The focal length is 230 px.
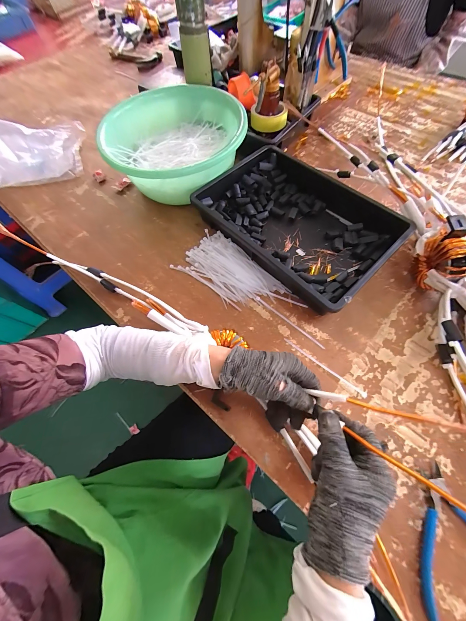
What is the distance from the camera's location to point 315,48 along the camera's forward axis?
513 millimetres

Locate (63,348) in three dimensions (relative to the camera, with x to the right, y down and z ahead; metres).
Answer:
(-0.214, 0.048, 0.298)

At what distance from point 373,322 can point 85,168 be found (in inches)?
31.67

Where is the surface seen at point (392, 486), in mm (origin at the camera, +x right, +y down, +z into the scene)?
(151, 165, 217)

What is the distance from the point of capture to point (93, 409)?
1.066m

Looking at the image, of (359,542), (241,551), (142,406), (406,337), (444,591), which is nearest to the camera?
(359,542)

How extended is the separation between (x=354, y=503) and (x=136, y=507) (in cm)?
33.9

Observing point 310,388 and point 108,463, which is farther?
point 108,463

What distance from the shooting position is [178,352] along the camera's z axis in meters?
0.302

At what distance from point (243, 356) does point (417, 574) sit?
325 mm

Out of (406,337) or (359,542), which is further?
(406,337)

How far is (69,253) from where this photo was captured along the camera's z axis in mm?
497

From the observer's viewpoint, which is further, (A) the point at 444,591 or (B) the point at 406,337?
(B) the point at 406,337

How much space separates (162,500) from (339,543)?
30.6 cm

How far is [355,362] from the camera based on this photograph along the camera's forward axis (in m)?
0.373

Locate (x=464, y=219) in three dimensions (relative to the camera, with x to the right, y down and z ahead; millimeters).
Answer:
(356, -140, 342)

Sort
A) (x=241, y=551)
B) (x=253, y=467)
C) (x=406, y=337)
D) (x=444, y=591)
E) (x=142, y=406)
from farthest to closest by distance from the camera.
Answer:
(x=142, y=406), (x=253, y=467), (x=241, y=551), (x=406, y=337), (x=444, y=591)

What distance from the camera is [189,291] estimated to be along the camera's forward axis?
17.68 inches

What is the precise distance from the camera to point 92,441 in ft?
3.388

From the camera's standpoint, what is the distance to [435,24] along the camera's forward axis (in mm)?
807

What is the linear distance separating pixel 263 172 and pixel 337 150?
0.844 feet

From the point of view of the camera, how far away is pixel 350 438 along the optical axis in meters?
0.251

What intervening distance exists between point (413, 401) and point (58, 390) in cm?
48.6
